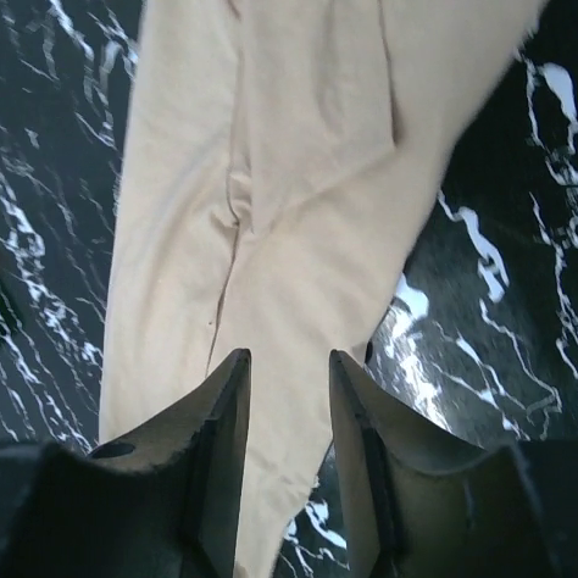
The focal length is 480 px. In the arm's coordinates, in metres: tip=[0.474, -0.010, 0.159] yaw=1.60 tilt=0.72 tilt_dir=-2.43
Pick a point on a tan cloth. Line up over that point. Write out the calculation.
Tan cloth: pixel (295, 124)
Where the gripper would land: (417, 256)
Error right in the picture ≈ -0.072 m
Error up in the picture ≈ 0.072 m
Picture right, in the arm's axes = (cos(yaw), sin(yaw)) = (cos(1.60), sin(1.60)) = (-0.029, 1.000)
Picture up, in the arm's axes = (-sin(yaw), cos(yaw)) = (-1.000, -0.029)
Move = error right · picture right + error up · picture up = -0.072 · (-0.029, 1.000) + 0.072 · (-1.000, -0.029) = (-0.070, -0.074) m
New position = tip + move = (0.474, -0.010) + (-0.070, -0.074) = (0.404, -0.084) m
Distance to move = √((-0.070)² + (-0.074)²) = 0.102 m
Already lined up (within 0.02 m)? 0.102 ≥ 0.02, so no
